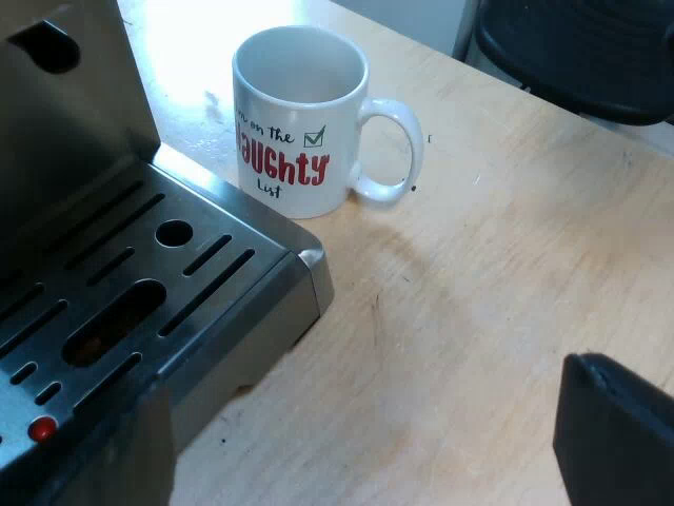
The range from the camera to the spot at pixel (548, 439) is 347 mm.
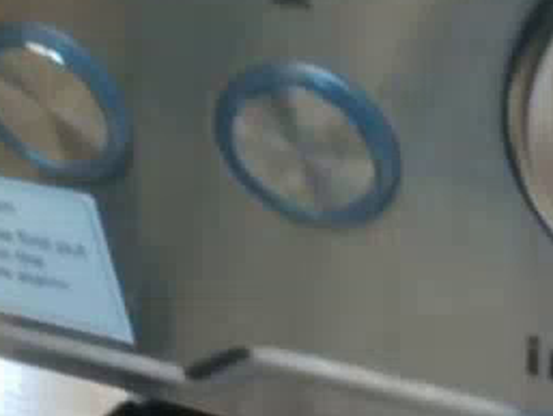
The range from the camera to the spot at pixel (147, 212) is 149 mm.
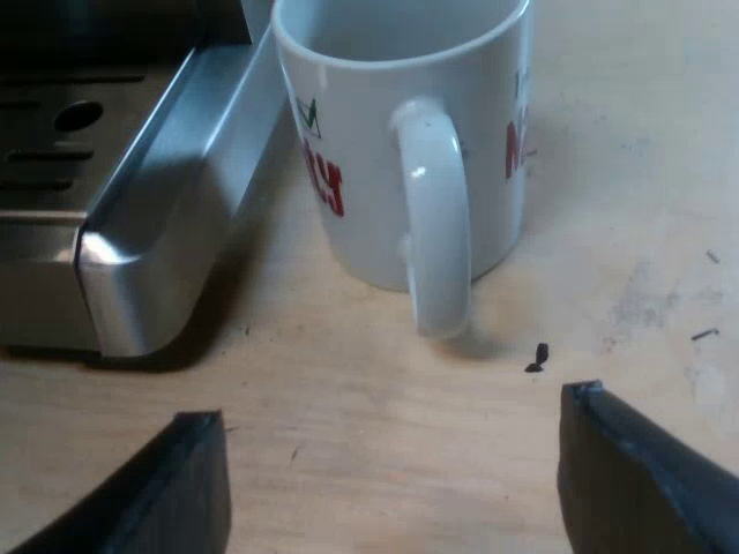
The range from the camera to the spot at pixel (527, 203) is 297 mm.
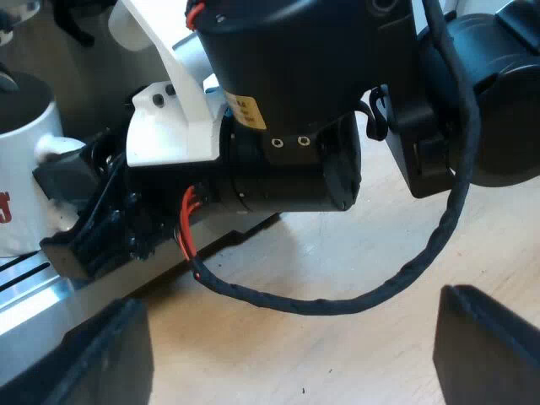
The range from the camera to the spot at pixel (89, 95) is 411 mm.
